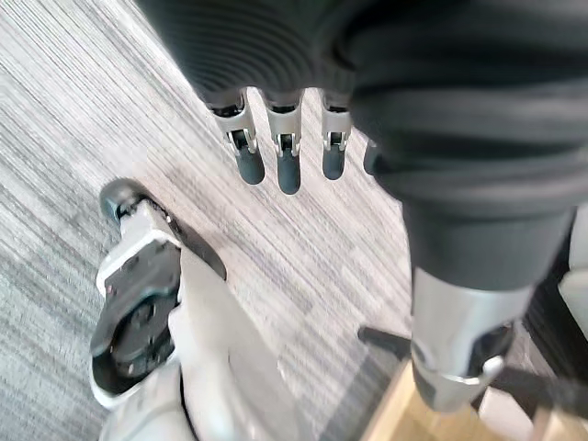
Taking depth into account, the spot at 574,231 and the spot at 432,312 are 641 millimeters apart.
When the spot at 574,231 and the spot at 443,405 are compared by distance to the camera, the closer is the spot at 443,405.
Of the spot at 557,16 and the spot at 424,397, nearest the camera position is the spot at 557,16.
The range from the camera to the spot at 247,79 is 79 millimeters.
The distance between the camera and the spot at 432,312 comes out to 64 millimeters.
The segment joining the spot at 557,16 and the spot at 273,417 has a length of 107 millimeters.
